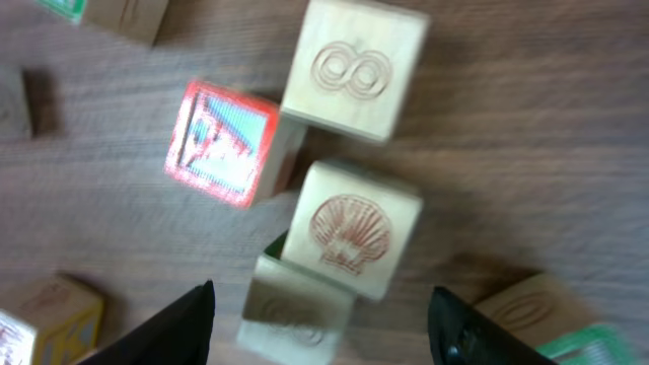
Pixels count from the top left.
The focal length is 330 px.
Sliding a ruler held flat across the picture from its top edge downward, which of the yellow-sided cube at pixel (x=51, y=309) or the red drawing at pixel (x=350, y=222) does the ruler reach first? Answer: the red drawing
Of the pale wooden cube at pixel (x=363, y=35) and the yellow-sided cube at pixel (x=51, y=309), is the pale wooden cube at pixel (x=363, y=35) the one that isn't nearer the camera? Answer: no
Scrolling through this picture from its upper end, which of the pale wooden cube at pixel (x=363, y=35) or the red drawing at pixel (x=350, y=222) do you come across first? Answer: the pale wooden cube
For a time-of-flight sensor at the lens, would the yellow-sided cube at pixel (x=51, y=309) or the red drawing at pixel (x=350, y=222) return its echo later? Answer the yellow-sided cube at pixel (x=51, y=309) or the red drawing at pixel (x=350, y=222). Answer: the yellow-sided cube
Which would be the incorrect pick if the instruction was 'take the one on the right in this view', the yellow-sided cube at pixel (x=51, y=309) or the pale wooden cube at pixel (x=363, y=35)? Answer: the yellow-sided cube
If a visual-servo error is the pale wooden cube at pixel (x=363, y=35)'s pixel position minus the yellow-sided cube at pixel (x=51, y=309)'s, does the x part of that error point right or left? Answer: right
